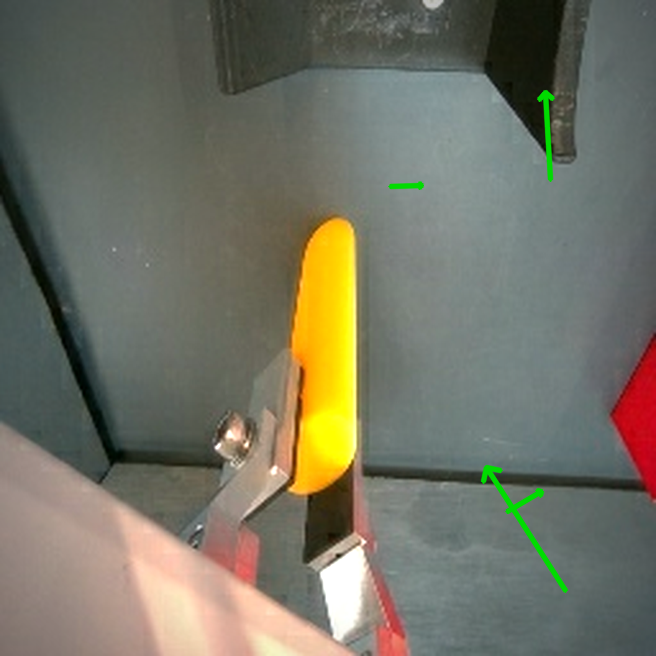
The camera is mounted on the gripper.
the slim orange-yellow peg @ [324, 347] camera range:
143 millimeters.
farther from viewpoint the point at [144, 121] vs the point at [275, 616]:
The point at [144, 121].
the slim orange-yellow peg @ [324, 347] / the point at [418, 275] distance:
92 millimeters.
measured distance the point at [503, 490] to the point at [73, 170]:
308 millimeters.
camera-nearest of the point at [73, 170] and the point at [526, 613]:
The point at [73, 170].
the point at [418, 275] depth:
217 millimeters.
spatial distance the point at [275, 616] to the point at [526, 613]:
275 millimeters.
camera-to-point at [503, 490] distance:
295 millimeters.
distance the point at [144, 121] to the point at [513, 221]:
179 millimeters.
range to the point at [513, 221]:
200 millimeters.
